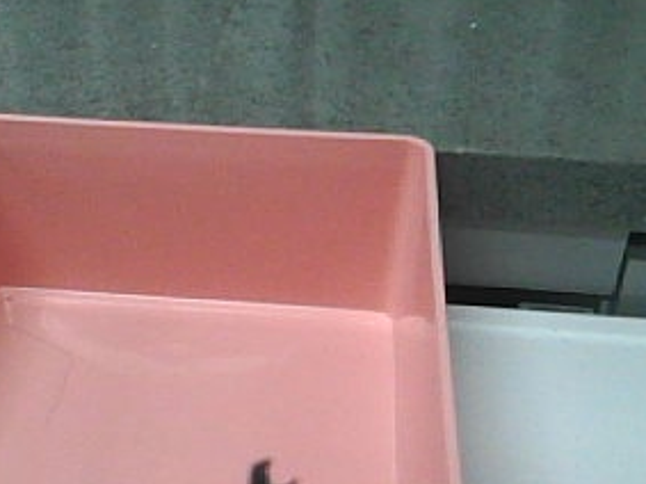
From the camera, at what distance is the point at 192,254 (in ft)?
1.892

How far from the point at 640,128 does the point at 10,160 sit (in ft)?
1.048

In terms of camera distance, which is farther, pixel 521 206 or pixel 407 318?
pixel 521 206

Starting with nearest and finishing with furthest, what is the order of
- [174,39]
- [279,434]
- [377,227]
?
[279,434]
[377,227]
[174,39]

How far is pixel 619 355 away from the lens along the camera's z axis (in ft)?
1.908

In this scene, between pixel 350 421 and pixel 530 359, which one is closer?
pixel 350 421

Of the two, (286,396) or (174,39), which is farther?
(174,39)

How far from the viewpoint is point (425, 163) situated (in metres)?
0.529

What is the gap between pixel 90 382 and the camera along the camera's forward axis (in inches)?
20.97

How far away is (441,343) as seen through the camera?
16.46 inches

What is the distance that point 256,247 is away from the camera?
0.573 metres

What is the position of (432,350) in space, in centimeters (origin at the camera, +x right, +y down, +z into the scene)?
(4.1, 4.1, 43.0)

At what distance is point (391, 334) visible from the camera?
0.577 metres

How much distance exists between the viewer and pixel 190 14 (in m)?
0.701

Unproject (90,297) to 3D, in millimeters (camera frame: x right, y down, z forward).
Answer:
(-124, 30, 588)

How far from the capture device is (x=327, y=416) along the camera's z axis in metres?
0.523

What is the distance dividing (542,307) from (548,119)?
101 millimetres

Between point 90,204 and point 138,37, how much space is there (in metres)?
0.147

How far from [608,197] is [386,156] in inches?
4.56

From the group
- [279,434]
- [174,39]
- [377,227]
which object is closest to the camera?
[279,434]

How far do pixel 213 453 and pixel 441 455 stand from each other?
15.0 centimetres

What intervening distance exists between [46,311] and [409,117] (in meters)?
0.216

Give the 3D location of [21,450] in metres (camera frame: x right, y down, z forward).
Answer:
(-0.135, 0.094, 0.492)
